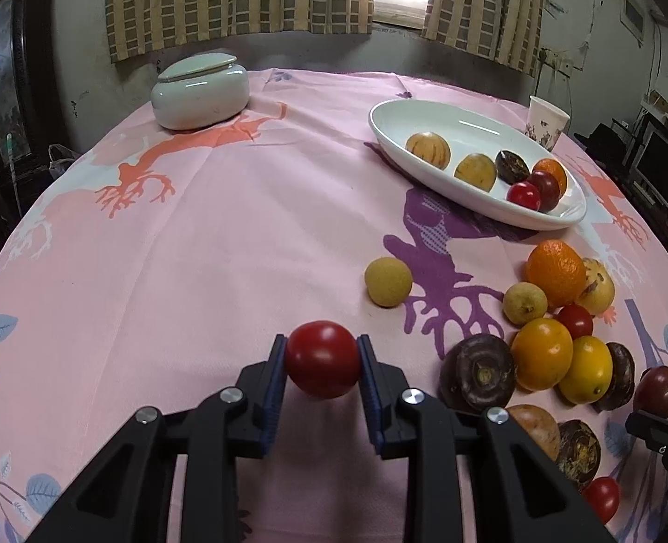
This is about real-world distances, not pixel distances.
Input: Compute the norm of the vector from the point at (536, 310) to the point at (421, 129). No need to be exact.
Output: 260 mm.
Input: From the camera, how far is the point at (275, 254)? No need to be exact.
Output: 171 mm.
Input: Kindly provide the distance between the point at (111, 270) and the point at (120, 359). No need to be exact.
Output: 70 mm.
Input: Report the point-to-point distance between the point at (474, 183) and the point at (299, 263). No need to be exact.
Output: 151 mm.
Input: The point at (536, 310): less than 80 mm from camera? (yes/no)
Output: No.
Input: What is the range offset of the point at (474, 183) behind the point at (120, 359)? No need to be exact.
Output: 84 mm.
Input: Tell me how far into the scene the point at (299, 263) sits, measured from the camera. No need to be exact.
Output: 169 mm.
